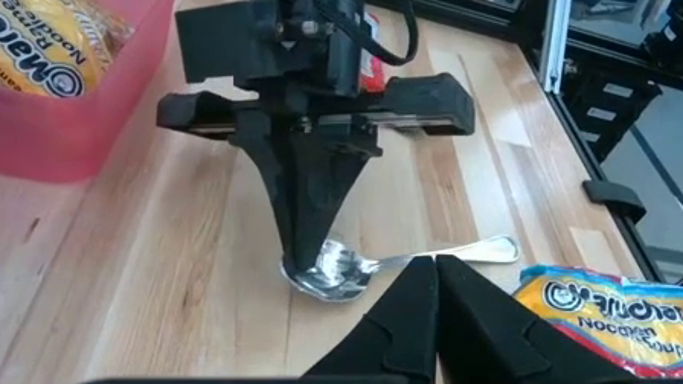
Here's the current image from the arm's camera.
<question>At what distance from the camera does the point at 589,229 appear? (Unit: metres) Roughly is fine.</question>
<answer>Approx. 0.39 m</answer>
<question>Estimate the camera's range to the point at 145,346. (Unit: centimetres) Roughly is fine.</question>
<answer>Approx. 25 cm</answer>
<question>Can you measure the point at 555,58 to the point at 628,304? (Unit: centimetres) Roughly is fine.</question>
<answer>Approx. 37 cm</answer>
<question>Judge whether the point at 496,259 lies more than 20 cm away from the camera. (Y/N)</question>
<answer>Y</answer>
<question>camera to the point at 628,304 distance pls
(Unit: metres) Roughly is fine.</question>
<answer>Approx. 0.28 m</answer>
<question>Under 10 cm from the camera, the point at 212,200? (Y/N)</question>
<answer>N</answer>
